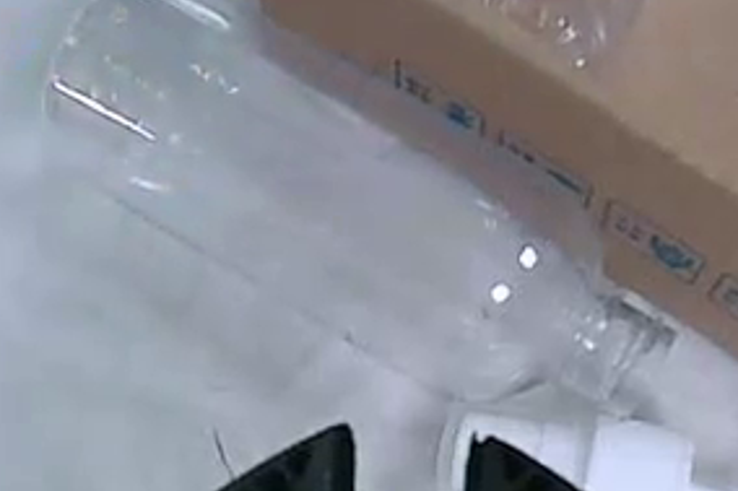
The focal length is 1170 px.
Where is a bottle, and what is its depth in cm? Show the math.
Position in the image: (274, 177)
Edges: (64, 45), (640, 366)
Size in the image = sqrt((640 - 64)^2 + (366 - 45)^2) = 659 px
Real size ≈ 13.5 cm
Depth = focal length * real size / size in the image = 1170 * 13.5 / 659 = 24.0 cm
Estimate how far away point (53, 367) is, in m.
0.221
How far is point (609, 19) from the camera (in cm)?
23.7
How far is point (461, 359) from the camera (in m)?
0.223
